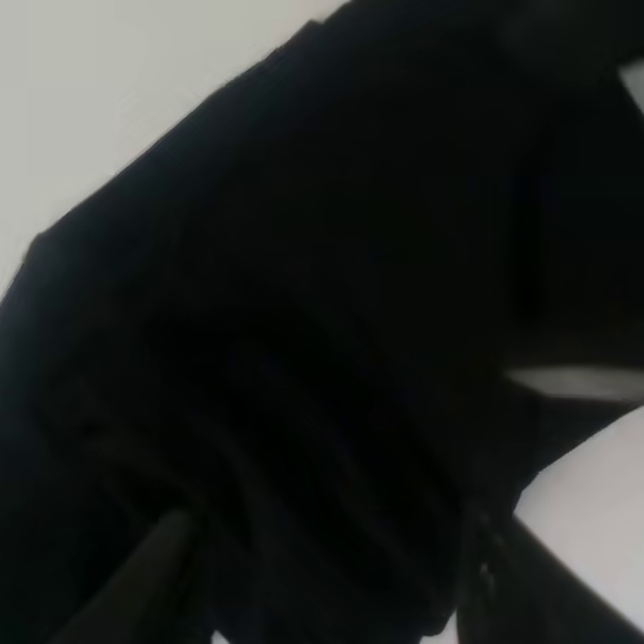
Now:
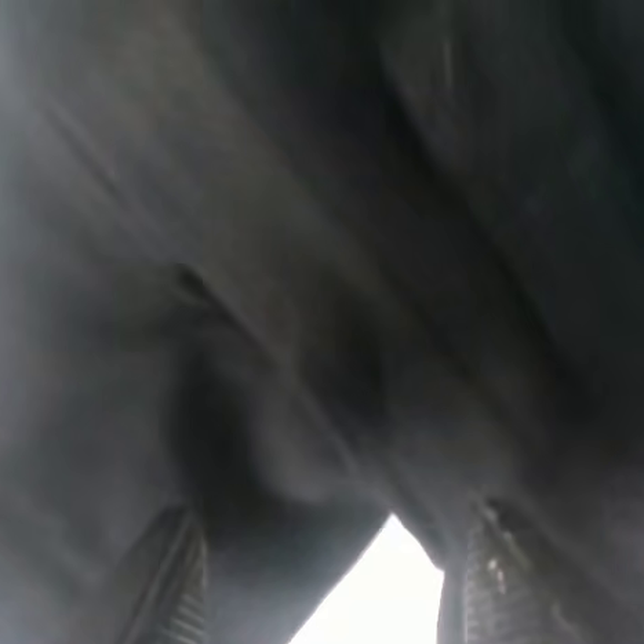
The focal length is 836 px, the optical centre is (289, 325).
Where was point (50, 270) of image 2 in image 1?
out of view
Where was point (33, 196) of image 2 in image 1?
out of view
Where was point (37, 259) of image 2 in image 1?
out of view
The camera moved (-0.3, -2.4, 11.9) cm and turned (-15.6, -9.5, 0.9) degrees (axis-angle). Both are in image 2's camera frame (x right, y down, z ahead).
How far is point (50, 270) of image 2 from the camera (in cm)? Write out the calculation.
Match in image 1: out of view, so can't triangulate
Depth by eye ≈ 17.1 cm
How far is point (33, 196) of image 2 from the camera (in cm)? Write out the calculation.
Match in image 1: out of view, so can't triangulate
Depth by eye ≈ 16.6 cm
